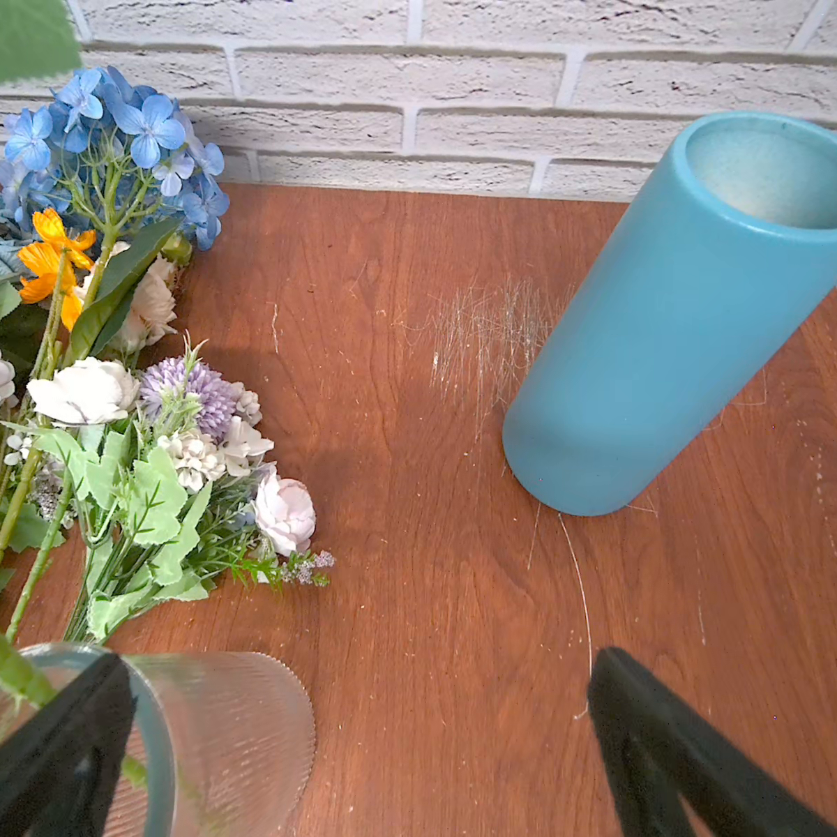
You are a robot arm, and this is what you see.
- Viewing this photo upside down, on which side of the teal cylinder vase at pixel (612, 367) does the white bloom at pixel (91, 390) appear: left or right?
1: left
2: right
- 2
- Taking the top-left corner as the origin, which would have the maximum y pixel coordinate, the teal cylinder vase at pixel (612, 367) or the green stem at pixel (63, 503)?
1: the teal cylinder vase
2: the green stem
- 2
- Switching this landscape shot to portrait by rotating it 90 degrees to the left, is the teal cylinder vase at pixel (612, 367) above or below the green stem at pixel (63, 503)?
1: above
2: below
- 1
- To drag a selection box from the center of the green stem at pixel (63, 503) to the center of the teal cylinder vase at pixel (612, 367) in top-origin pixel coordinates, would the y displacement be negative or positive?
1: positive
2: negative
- 2
